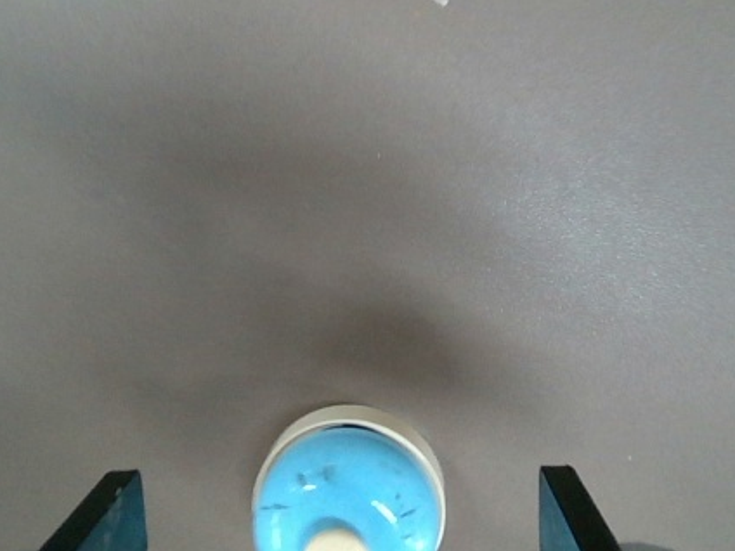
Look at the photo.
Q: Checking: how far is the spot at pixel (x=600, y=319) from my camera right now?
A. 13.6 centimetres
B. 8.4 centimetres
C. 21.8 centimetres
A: C. 21.8 centimetres
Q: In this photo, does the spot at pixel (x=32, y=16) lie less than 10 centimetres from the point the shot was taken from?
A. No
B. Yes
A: A. No
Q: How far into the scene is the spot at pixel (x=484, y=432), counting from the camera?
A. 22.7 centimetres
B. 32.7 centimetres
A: A. 22.7 centimetres
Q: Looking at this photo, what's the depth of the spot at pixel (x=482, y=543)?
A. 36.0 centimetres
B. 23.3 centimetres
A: B. 23.3 centimetres
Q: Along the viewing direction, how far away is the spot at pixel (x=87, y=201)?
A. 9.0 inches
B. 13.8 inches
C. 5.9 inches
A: A. 9.0 inches
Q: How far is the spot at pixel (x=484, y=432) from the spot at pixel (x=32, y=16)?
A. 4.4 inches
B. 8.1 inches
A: B. 8.1 inches
